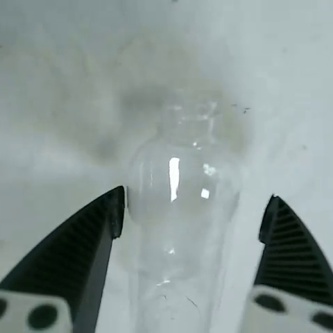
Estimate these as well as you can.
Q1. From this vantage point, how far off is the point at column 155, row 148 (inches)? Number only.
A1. 5.1

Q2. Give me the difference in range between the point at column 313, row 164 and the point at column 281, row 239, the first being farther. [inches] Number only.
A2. 1.3

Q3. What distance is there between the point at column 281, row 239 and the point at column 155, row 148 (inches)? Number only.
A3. 2.3

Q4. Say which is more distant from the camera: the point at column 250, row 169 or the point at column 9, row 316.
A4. point at column 250, row 169

